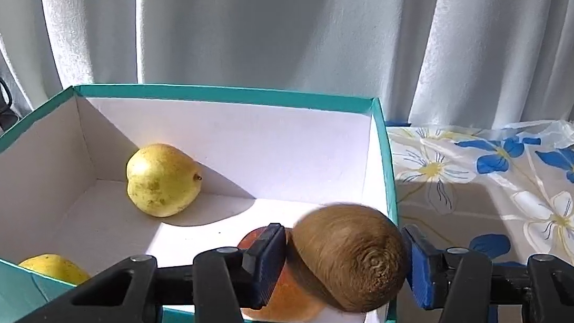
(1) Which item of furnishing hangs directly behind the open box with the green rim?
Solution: A grey curtain.
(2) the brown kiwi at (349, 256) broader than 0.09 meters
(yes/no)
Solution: No.
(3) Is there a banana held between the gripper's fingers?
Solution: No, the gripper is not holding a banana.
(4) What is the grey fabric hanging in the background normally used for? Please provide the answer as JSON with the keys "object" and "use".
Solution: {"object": "curtain", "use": "covering a window or screening off an area"}
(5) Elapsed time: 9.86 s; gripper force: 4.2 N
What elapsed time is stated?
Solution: 9.86 s
